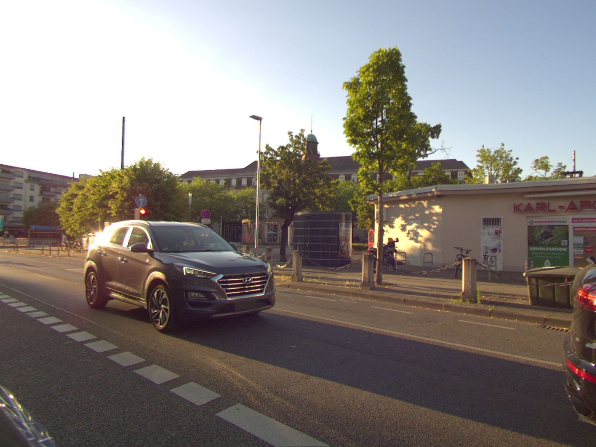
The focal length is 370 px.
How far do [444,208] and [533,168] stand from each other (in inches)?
1039

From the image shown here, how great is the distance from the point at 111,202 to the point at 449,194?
81.7 ft

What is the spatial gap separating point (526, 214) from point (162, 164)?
2584 cm

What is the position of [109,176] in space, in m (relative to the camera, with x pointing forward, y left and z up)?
(31.96, 15.91, 3.87)

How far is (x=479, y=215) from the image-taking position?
17.5 meters

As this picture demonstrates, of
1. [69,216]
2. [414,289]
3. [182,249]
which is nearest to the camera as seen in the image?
[182,249]

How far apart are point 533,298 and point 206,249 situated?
8.12m

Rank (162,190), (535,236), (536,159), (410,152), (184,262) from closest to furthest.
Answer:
(184,262), (410,152), (535,236), (162,190), (536,159)

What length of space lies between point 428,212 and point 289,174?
788cm

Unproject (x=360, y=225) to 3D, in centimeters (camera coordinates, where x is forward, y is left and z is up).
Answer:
(4023, -684, -28)

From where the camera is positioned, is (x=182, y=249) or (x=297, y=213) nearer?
(x=182, y=249)

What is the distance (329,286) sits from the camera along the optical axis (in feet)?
37.7

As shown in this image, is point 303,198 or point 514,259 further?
point 303,198

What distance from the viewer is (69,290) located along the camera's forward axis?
946 cm

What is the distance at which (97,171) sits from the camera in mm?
34935

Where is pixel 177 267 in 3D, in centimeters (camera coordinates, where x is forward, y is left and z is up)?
(527, 169, -60)

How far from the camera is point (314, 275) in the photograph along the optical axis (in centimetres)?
1482

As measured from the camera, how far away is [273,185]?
25017 millimetres

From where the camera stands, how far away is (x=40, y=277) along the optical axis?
41.5ft

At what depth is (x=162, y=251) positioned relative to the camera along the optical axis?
19.2 feet

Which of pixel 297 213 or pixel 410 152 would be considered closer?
pixel 410 152

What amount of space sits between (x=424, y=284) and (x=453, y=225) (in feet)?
23.4

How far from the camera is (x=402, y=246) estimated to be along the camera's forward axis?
20.6 meters
